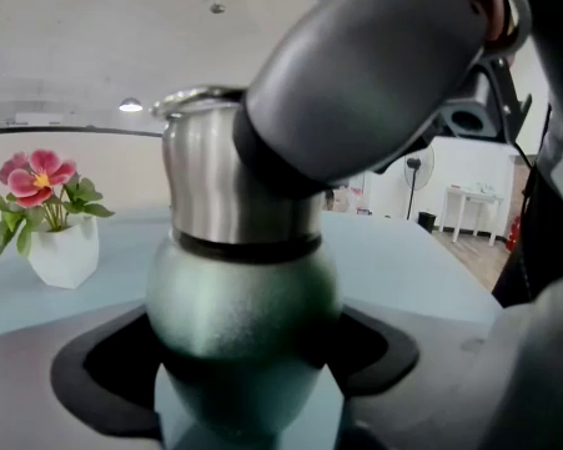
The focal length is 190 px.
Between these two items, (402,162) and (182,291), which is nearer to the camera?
(182,291)

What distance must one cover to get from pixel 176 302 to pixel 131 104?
507.8 cm

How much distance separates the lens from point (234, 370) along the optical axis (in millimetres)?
70

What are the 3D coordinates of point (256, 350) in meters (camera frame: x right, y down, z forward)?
(-0.008, 0.052, 0.069)

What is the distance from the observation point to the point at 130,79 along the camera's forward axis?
2825 millimetres

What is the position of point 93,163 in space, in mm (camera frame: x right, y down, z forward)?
(-518, -168, 342)

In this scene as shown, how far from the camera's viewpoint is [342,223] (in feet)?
1.495

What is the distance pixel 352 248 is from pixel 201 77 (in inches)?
183.39

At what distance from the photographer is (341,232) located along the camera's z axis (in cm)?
39.2

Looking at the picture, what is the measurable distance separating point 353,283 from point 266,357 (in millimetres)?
170

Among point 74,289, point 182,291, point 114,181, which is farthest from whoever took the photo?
point 114,181

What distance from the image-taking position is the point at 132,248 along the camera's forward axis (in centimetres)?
23.1

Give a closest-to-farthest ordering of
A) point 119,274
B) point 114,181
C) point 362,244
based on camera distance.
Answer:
point 119,274
point 362,244
point 114,181

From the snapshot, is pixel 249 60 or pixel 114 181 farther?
pixel 249 60

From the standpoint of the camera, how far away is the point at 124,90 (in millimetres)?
3077

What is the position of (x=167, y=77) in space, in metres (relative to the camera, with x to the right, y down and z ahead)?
(-2.495, -3.487, 3.087)

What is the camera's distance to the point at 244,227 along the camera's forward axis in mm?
65

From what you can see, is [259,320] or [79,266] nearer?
[259,320]

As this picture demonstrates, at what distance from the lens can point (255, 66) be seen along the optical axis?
292.5 centimetres

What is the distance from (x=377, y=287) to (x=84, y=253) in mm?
330

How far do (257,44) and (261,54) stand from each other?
20.5 cm

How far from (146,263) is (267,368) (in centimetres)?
21.1

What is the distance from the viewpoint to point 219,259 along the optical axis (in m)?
0.066
